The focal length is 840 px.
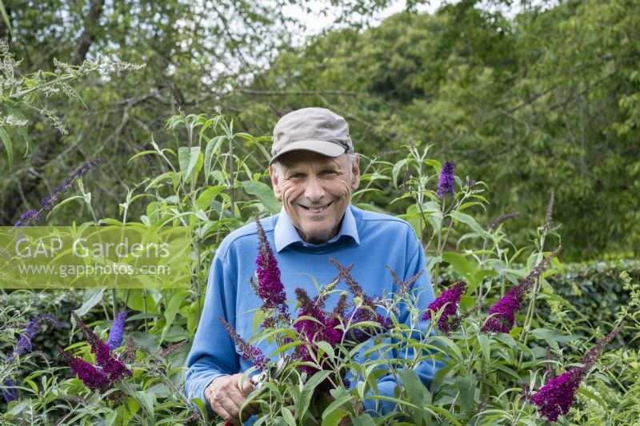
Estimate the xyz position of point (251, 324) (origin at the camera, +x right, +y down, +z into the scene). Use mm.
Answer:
(-212, 347, 2615)

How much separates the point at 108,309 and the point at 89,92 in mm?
5007

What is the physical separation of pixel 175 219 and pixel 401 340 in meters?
1.57

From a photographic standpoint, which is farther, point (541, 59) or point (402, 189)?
point (541, 59)

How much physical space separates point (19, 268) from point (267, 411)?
5.43 feet

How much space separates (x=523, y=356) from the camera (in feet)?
10.6

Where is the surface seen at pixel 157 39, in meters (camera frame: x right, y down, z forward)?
(-2.05, -2.19, 10.64)

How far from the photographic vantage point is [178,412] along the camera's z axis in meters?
2.69

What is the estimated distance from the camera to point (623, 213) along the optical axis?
46.1ft

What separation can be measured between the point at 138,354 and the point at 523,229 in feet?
36.0

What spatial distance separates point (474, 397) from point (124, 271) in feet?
4.90

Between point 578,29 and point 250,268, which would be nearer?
point 250,268

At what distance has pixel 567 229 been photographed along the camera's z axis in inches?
561

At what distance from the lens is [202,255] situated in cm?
321

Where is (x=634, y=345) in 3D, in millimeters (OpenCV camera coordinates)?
(2306, 975, 6199)

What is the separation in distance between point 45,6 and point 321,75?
372cm

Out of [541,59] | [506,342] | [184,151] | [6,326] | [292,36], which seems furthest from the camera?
[541,59]

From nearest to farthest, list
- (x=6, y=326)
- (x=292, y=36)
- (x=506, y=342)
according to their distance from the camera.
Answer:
1. (x=506, y=342)
2. (x=6, y=326)
3. (x=292, y=36)

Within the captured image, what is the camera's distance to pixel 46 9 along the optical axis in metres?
10.9

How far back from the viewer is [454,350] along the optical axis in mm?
2055

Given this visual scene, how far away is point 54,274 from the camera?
3.46m

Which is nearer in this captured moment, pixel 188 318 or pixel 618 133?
pixel 188 318

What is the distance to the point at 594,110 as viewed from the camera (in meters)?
14.5
